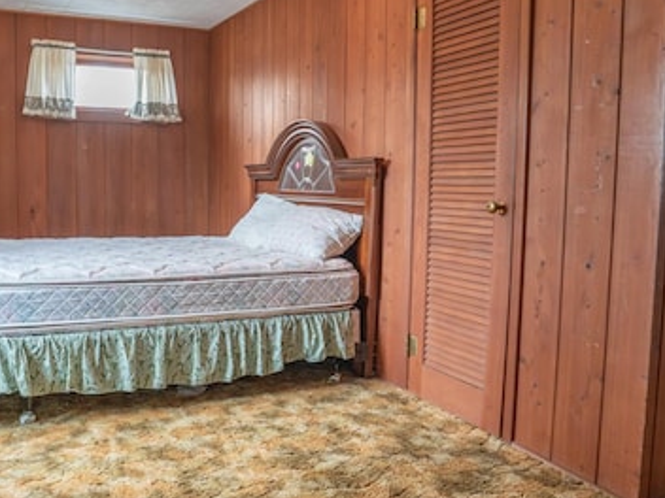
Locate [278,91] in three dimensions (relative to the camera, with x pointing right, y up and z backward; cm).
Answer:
(-41, 115, -443)

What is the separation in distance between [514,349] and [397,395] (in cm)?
77

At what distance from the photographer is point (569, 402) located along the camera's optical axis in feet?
7.95

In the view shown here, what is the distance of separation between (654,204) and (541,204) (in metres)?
0.43

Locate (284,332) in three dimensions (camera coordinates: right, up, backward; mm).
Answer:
(-259, -432, -3153)

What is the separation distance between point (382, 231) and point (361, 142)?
0.55 m

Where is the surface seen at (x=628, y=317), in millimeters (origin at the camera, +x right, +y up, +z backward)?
(965, -227, -2226)

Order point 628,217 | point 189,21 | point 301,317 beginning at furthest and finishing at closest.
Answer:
point 189,21 → point 301,317 → point 628,217

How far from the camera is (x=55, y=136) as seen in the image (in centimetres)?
503

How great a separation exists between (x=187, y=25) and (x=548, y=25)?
3.81 meters

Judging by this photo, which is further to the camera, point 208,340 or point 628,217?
point 208,340

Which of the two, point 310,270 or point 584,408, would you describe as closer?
point 584,408

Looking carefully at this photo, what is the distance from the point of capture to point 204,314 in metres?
2.92

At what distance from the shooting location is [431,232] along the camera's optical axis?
3059mm

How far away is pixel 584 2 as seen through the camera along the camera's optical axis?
2318 millimetres

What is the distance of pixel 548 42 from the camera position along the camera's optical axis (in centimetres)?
245

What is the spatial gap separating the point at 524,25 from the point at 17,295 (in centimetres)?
235

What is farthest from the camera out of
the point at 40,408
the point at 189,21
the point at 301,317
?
the point at 189,21

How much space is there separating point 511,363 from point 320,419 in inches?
33.3

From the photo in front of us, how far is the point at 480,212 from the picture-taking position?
2.77 meters

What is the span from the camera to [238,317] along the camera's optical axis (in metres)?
3.02

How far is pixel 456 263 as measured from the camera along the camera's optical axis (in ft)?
9.55
